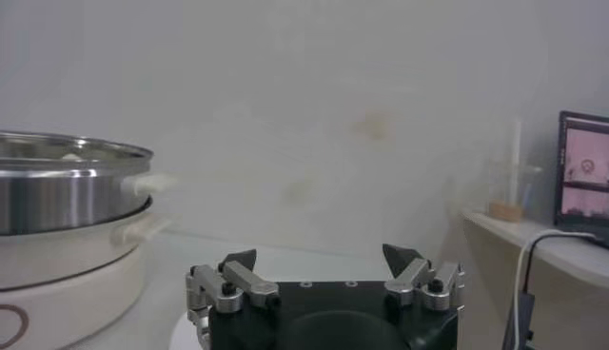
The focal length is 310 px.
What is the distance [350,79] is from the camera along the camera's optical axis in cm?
69.7

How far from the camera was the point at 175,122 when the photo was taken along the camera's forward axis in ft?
2.341

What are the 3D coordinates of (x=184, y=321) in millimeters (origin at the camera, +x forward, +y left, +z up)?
(397, 156, -180)

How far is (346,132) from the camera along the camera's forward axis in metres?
0.715

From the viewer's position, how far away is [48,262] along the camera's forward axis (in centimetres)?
32.0

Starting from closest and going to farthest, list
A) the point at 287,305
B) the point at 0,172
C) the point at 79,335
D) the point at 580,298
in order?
the point at 287,305 → the point at 0,172 → the point at 79,335 → the point at 580,298

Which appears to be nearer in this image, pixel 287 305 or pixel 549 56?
pixel 287 305

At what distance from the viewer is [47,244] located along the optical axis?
31.4 centimetres

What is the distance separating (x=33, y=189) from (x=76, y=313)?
150 mm

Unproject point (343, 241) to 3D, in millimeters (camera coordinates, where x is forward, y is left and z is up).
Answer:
(757, -89, -145)

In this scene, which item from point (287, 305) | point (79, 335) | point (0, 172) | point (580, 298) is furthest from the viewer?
point (580, 298)

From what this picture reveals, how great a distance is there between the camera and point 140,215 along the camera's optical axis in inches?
16.16

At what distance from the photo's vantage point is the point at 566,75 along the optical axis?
0.705 meters

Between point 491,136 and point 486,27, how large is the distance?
0.790 feet

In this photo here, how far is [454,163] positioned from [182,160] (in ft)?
2.074

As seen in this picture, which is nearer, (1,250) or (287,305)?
(287,305)

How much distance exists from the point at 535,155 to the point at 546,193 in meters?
0.098

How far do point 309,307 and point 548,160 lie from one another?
32.46 inches

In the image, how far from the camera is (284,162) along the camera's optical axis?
726 millimetres

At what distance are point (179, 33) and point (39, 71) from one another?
332mm

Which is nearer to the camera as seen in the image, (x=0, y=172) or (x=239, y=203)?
(x=0, y=172)

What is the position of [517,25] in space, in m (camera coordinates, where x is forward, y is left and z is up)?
(0.685, -0.465, 0.344)

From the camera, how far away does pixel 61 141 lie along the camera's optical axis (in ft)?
1.709
